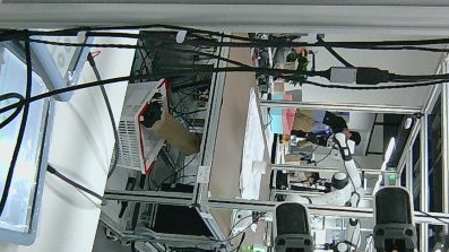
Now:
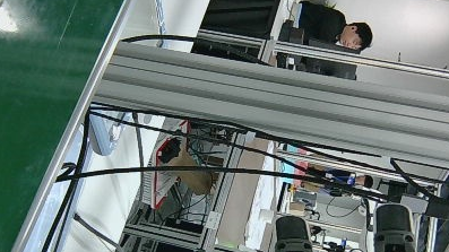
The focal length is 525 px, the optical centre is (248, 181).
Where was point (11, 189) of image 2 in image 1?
out of view
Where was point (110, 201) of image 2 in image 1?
[86, 154]
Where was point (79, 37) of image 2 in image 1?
out of view
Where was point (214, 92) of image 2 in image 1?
out of view
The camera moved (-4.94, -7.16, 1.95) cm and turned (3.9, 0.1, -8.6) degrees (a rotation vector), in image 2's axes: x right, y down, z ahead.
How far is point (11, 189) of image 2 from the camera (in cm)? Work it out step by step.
In image 1: out of view, so can't triangulate
Depth ≈ 27.9 cm
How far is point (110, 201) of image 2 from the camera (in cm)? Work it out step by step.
In image 1: (86, 154)
Lens distortion: small
With the camera's turn undone = (86, 154) rotated by (-3.9, -0.1, 8.6) degrees = (89, 166)
Shift in y = 166 - 201 = -35 px
Pixels from centre = 166 - 181 = -15 px
Depth = (focal length · move down - pixels from centre · move ahead) / shift = (525 · (-7.16) - (-15) · 1.95) / (-35) = (-3759 - (-29.25)) / (-35) = -3729.75 / (-35) = 106.6 cm
